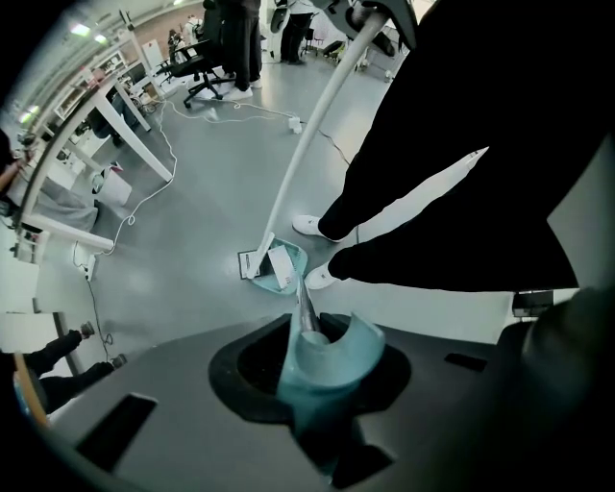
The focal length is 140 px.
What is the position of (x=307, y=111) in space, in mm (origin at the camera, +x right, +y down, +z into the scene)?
(-10, -1187, 1024)

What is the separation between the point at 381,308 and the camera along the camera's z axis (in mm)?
740

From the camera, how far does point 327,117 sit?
1.03 meters

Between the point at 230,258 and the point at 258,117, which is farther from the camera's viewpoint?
the point at 258,117

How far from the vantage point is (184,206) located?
0.73 meters

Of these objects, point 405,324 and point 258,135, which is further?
point 258,135

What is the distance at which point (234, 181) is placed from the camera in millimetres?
802

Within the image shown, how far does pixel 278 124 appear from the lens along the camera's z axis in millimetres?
952

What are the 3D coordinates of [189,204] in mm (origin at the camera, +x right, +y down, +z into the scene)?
(-731, -252, 735)

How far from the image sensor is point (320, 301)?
2.340 ft

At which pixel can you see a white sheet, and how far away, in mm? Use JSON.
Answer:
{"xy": [285, 266], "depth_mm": 703}

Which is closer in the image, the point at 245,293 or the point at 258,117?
the point at 245,293

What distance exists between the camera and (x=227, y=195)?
30.56 inches

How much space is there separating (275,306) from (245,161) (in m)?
0.91

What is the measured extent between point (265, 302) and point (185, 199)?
2.646 feet

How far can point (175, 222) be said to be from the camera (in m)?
0.70

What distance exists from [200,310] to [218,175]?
0.82 metres

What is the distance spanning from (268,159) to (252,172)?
0.14m
